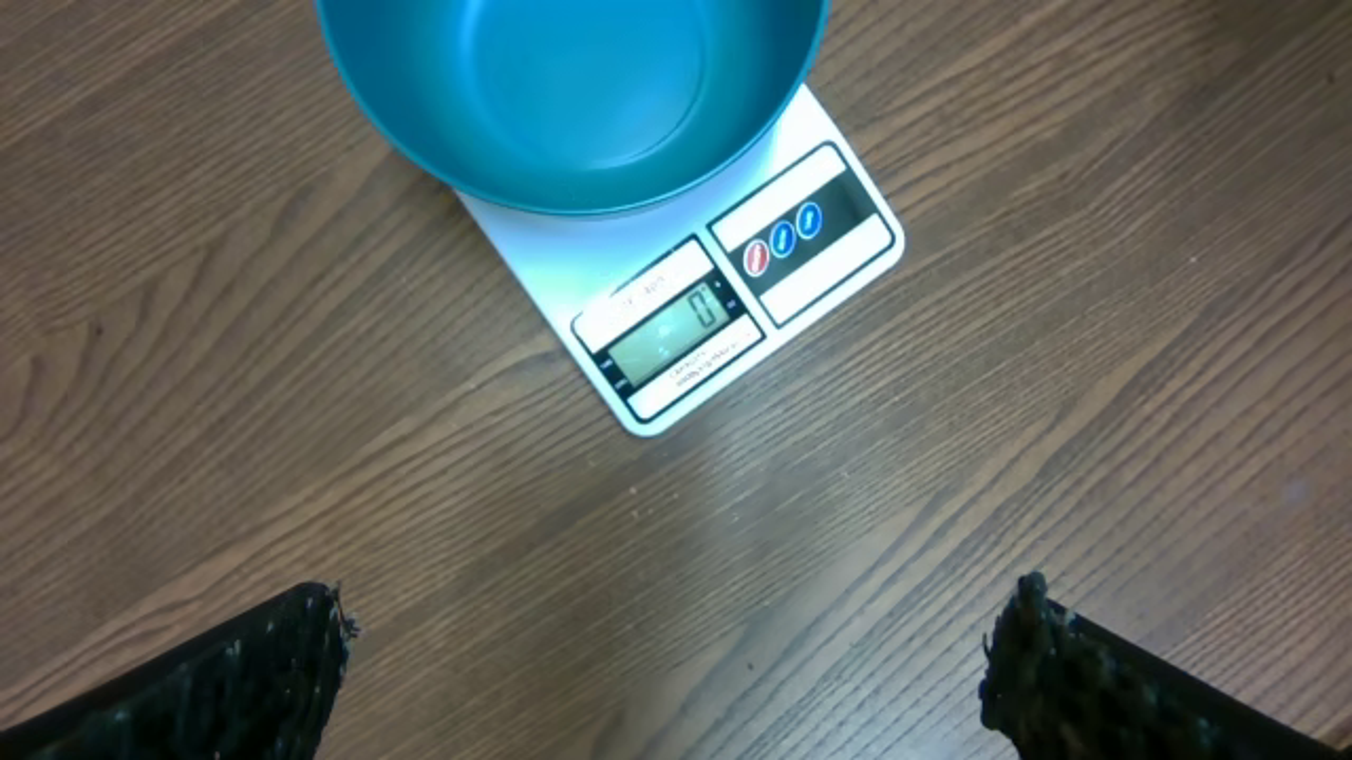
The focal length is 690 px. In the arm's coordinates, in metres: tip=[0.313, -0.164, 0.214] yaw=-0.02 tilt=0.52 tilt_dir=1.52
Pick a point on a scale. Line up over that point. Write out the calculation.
Scale: at (698, 317)
Spot straight below the gripper: (667, 485)
Error right in the image ≈ 0.011 m
Error up in the image ≈ 0.075 m
Image right, in the arm's axes = (cos(yaw), sin(yaw)) = (cos(-0.02), sin(-0.02)) = (1.000, -0.020)
Image up, in the arm's axes = (-sin(yaw), cos(yaw)) = (0.020, 1.000)
Move = error right * image right + error up * image up = 0.011 * (1.000, -0.020) + 0.075 * (0.020, 1.000) = (0.012, 0.075) m
Goal = tip + move = (0.313, -0.164) + (0.012, 0.075) = (0.325, -0.089) m
Length of the move = sqrt(0.012^2 + 0.075^2) = 0.076 m
Lined up to begin with (within 0.02 m)? 0.076 >= 0.02, so no
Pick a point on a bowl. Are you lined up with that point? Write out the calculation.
Bowl: at (571, 85)
Spot straight below the gripper: (667, 485)
Error right in the image ≈ -0.043 m
Error up in the image ≈ 0.171 m
Image right, in the arm's axes = (cos(yaw), sin(yaw)) = (cos(-0.02), sin(-0.02)) = (1.000, -0.020)
Image up, in the arm's axes = (-sin(yaw), cos(yaw)) = (0.020, 1.000)
Move = error right * image right + error up * image up = -0.043 * (1.000, -0.020) + 0.171 * (0.020, 1.000) = (-0.040, 0.172) m
Goal = tip + move = (0.313, -0.164) + (-0.040, 0.172) = (0.273, 0.008) m
Length of the move = sqrt((-0.040)^2 + 0.172^2) = 0.177 m
Lined up (within 0.02 m)? 0.177 >= 0.02, so no
